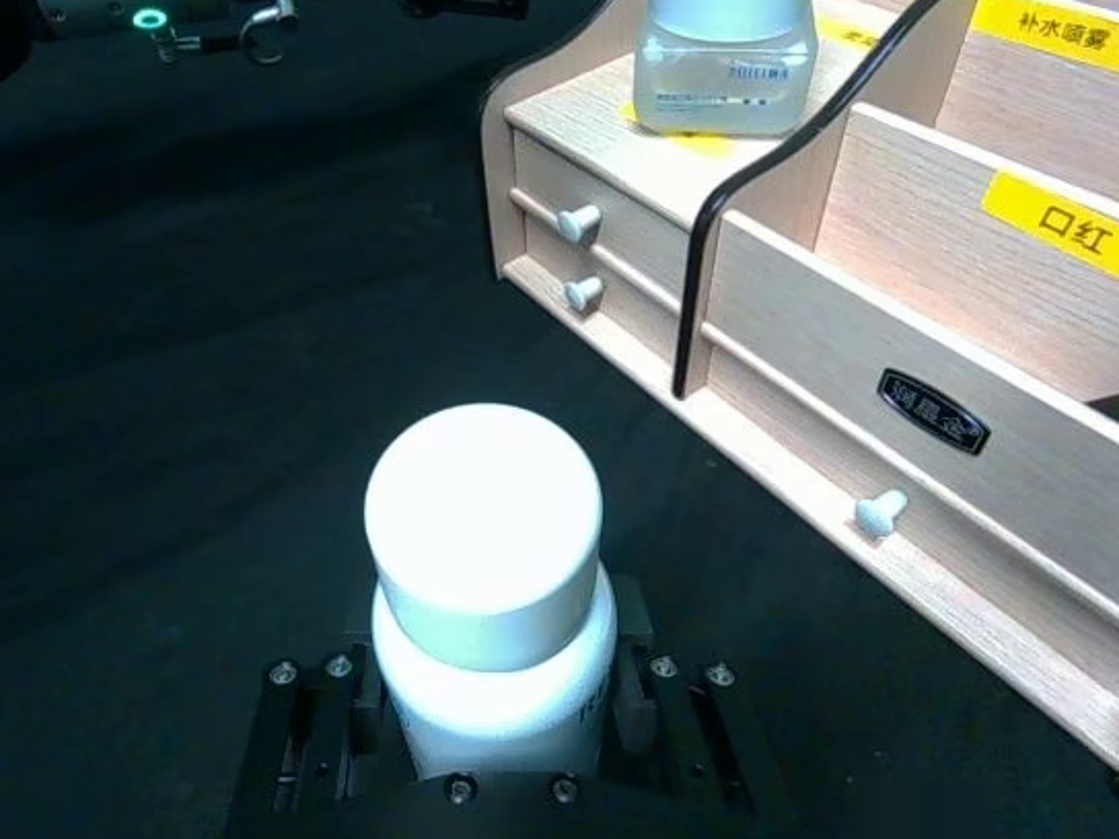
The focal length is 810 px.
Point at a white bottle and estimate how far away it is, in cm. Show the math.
Location: (731, 44)
Edge pixels: (643, 27), (816, 30)
Span in pixels = sqrt((816 - 643)**2 + (30 - 27)**2) = 173 px
Real span ~ 5.6 cm
Depth = focal length * real span / span in pixels = 810 * 5.6 / 173 = 26.2 cm
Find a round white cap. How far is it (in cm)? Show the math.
Location: (484, 496)
Edge pixels: (482, 406), (482, 669)
Span in pixels = 669 - 406 = 263 px
Real span ~ 3.9 cm
Depth = focal length * real span / span in pixels = 810 * 3.9 / 263 = 12.0 cm
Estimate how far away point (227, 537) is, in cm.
29.1
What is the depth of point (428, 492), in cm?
11.9
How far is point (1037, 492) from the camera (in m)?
0.200
